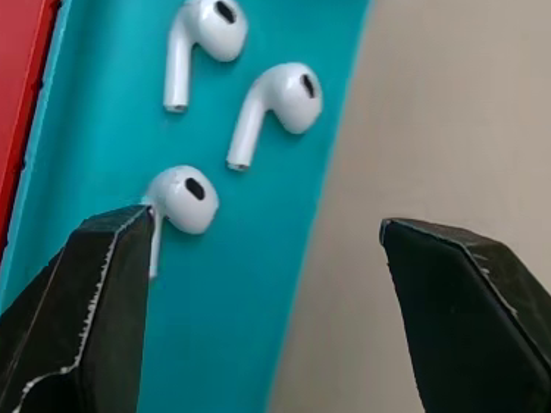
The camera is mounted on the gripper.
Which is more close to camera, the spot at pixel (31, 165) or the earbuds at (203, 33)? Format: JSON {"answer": "spot at pixel (31, 165)"}
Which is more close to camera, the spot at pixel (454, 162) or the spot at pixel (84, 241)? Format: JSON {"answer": "spot at pixel (84, 241)"}
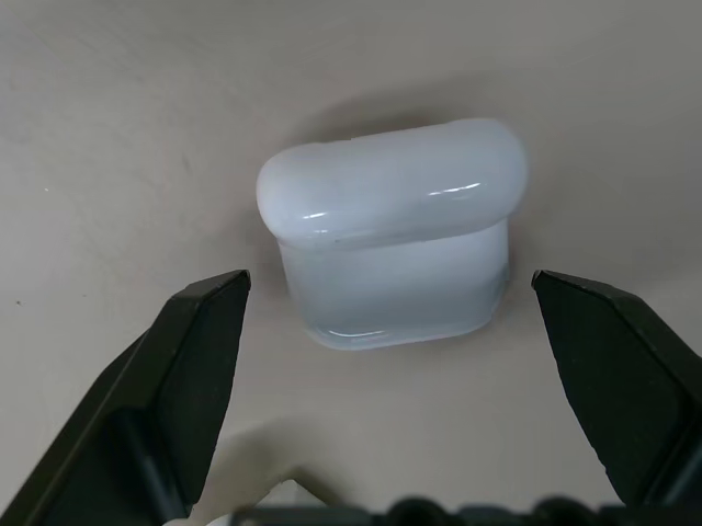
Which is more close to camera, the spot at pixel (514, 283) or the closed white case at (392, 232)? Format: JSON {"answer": "closed white case at (392, 232)"}
